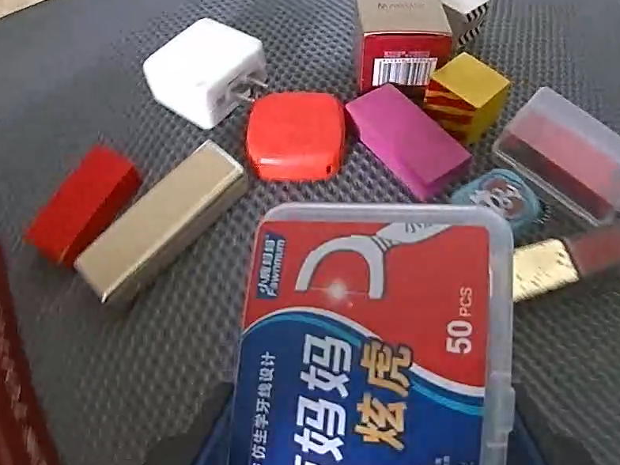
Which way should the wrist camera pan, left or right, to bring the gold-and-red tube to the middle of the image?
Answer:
right
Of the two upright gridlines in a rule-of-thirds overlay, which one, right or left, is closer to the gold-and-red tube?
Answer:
right
